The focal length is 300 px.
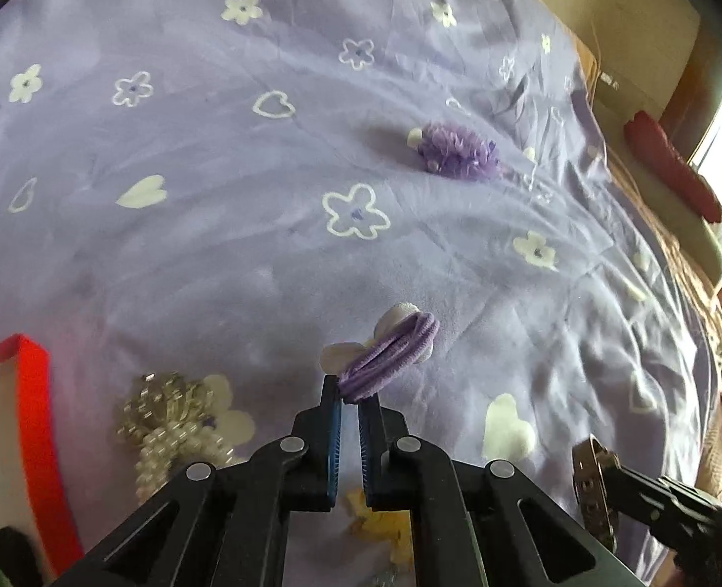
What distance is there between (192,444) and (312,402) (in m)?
0.056

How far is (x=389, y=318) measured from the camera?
0.387ft

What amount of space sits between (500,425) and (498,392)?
0.059ft

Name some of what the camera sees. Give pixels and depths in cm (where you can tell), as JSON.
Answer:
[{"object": "red-rimmed box", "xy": [36, 428]}, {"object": "frilly purple scrunchie", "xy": [458, 154], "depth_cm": 22.5}, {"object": "bedsheet", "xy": [204, 260], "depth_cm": 14.6}, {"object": "lilac hair tie", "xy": [390, 355]}]

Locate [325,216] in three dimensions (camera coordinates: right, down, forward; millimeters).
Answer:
(-21, -46, 178)

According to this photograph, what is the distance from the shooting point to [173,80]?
19.8cm

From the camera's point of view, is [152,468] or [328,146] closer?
[152,468]

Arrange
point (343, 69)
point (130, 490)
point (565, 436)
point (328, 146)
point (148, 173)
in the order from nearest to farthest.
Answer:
point (130, 490) < point (565, 436) < point (148, 173) < point (328, 146) < point (343, 69)

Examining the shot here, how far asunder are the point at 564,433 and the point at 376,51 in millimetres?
402

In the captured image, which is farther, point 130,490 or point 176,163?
point 176,163

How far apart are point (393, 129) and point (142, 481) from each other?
315mm

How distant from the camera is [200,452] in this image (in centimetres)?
10.0

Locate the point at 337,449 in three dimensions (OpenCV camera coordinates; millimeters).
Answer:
(-7, 46, 81)

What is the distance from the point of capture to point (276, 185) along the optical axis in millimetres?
184

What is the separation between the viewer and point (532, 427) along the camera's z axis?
139 millimetres

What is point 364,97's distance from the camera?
0.268 metres

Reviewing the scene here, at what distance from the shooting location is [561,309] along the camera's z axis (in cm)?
18.2

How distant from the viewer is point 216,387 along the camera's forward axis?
0.119 meters
